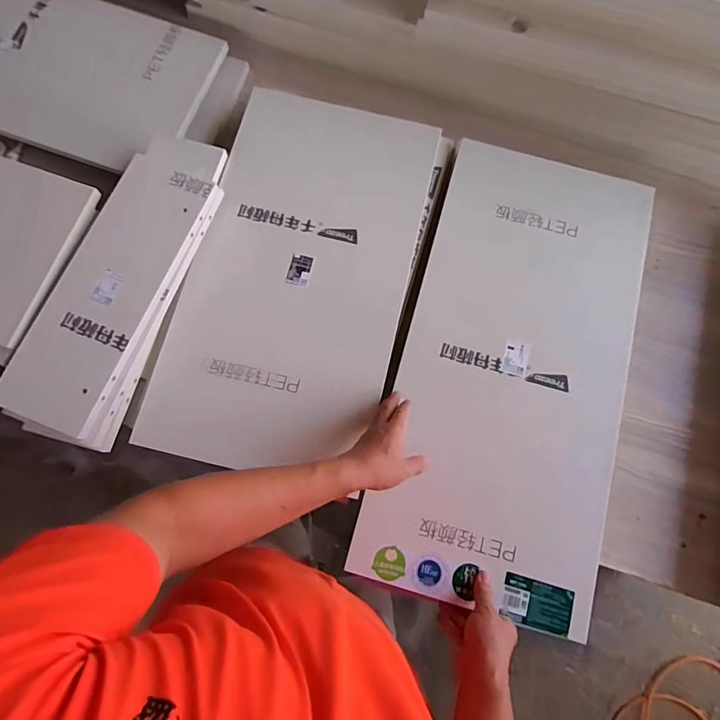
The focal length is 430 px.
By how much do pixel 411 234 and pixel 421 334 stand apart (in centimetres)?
18.3

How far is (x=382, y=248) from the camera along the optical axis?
74.9 centimetres

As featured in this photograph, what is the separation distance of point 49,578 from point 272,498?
23.2cm

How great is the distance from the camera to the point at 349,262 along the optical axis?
2.420 feet

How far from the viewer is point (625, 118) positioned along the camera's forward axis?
1004 millimetres

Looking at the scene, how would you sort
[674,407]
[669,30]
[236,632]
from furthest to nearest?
1. [669,30]
2. [674,407]
3. [236,632]

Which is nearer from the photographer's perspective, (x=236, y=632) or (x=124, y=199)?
(x=236, y=632)

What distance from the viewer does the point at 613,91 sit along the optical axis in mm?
984

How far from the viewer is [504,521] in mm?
662

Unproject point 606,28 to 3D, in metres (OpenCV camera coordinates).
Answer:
(0.530, -0.713, 0.920)

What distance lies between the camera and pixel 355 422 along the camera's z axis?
68.8 centimetres

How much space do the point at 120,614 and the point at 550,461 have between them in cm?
61.0

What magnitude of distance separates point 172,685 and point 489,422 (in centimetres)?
56.9

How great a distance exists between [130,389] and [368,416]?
14.78 inches

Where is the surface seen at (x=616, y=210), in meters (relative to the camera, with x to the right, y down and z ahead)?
(0.458, -0.267, 0.765)

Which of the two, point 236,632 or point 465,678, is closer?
point 236,632

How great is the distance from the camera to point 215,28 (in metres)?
0.924

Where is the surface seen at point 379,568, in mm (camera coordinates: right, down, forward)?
(29, 311, 638)

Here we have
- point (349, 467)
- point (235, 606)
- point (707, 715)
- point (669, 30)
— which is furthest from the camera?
point (707, 715)

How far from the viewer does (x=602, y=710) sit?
134.8cm

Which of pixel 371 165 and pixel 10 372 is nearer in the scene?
pixel 10 372

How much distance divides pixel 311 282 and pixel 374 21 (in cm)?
66.5

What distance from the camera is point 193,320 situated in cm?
70.3
